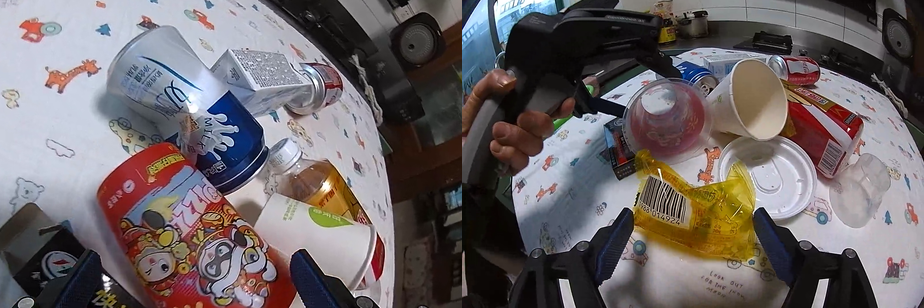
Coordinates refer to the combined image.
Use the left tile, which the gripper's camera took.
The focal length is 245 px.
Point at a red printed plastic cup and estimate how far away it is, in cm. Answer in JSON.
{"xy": [195, 257], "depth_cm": 10.1}
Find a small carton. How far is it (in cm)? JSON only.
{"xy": [258, 75], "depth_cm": 16.8}
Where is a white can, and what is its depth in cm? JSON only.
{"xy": [155, 71], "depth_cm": 11.9}
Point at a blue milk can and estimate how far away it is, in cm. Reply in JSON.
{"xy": [226, 142], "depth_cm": 13.3}
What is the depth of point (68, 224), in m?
0.14
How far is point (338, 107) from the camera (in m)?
0.40
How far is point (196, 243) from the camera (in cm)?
10.3
